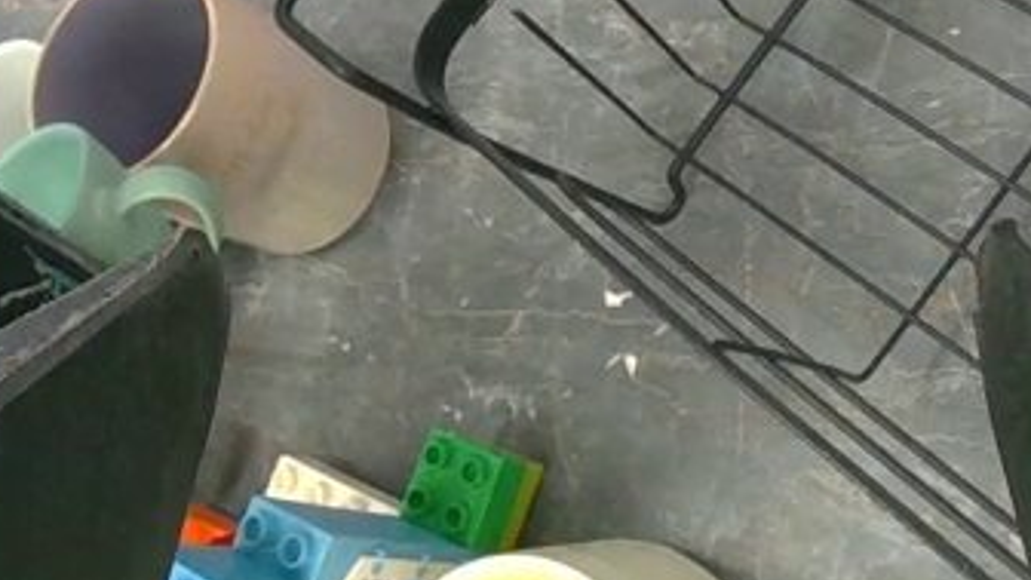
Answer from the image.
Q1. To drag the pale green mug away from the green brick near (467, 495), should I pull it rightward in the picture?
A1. no

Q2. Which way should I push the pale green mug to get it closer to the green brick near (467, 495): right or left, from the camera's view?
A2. right

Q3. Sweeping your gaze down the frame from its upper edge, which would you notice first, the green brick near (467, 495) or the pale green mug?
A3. the pale green mug

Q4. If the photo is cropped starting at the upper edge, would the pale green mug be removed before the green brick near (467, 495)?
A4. yes

